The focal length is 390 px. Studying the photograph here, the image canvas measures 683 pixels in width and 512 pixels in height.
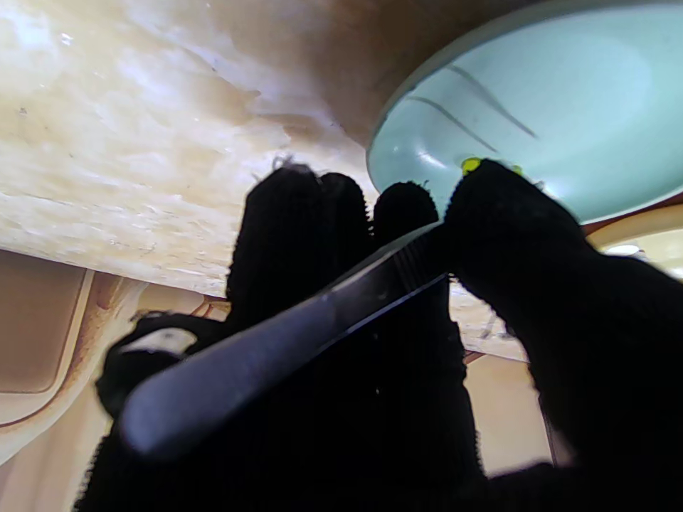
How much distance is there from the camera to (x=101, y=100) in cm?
13.9

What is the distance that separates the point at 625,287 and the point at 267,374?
57mm

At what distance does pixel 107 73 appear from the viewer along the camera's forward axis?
0.416 feet

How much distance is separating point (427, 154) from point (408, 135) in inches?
0.56

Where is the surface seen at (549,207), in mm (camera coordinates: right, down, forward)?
(40, -9, 74)

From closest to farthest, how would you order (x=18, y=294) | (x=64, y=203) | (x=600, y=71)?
1. (x=600, y=71)
2. (x=64, y=203)
3. (x=18, y=294)

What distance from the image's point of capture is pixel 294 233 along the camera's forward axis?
8.0cm

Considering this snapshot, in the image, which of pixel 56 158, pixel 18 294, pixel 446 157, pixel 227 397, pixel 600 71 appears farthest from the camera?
pixel 18 294

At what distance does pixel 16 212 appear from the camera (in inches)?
9.60

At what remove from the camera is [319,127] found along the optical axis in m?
0.142

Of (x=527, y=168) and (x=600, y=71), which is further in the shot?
(x=527, y=168)

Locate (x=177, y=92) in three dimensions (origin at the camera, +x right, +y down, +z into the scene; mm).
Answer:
(-56, -56, 133)

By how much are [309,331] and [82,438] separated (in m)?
0.315

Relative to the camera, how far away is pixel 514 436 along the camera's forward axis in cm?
57.9

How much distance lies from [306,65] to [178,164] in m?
0.089

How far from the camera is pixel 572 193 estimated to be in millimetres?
143

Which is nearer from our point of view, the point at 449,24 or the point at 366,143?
the point at 449,24

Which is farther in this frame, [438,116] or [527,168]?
[527,168]

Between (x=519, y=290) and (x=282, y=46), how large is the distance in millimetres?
92

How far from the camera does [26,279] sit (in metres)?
0.307

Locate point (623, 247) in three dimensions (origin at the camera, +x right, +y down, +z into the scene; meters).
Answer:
(0.141, -0.004, 0.192)

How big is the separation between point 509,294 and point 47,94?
165 mm

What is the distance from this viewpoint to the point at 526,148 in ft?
0.428
